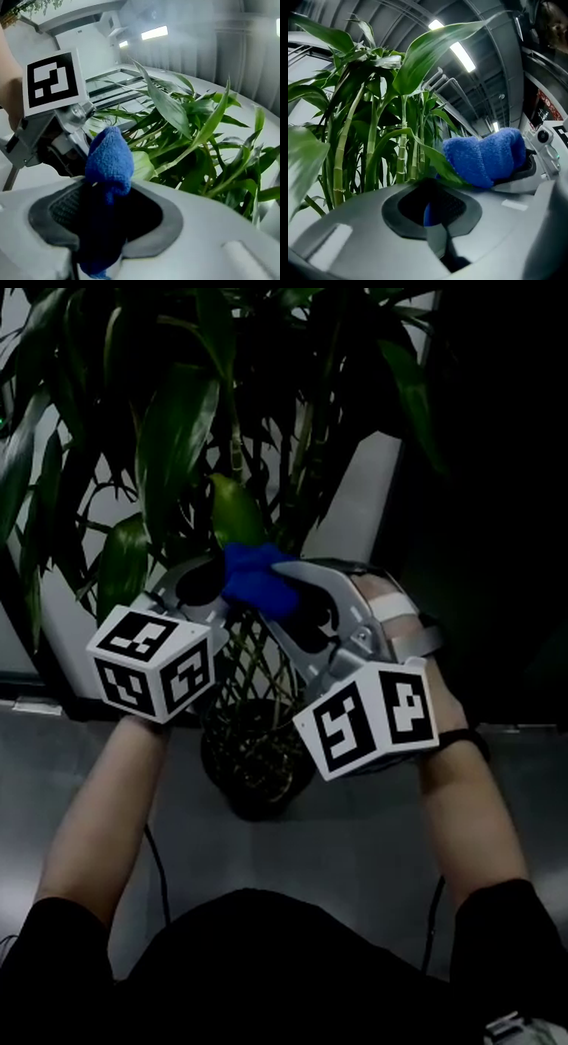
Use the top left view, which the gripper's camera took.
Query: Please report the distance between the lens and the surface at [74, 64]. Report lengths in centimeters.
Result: 7.4 cm
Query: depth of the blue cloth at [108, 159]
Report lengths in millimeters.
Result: 82 mm
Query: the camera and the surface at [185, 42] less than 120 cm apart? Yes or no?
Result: no
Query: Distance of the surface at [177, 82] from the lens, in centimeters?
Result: 195.7 cm
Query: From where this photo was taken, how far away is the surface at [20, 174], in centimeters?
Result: 76.6 cm
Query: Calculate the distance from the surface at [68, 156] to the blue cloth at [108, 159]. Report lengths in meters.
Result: 0.060 m
